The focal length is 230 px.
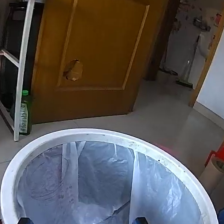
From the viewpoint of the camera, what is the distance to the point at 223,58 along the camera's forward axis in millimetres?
2194

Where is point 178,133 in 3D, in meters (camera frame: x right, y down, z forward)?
(0.533, 0.158, 1.759)

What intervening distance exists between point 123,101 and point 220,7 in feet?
8.579

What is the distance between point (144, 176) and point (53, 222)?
150mm

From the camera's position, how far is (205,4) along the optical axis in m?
3.109

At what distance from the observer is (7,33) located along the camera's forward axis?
1.071 metres

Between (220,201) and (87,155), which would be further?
(220,201)

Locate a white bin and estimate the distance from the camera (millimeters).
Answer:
(197, 193), 263 millimeters

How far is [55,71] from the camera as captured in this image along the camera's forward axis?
46.18 inches

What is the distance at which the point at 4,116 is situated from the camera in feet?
3.875

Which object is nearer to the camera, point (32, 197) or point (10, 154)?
point (32, 197)

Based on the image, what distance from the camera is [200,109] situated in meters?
2.485

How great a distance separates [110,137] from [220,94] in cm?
232.2

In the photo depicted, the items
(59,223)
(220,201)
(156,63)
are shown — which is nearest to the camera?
(59,223)

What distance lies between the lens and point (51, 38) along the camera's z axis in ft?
3.510

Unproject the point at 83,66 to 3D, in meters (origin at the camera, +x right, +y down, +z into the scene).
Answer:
(-0.157, -0.266, 1.267)

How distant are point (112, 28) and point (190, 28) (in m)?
2.467

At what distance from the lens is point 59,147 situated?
0.289 metres
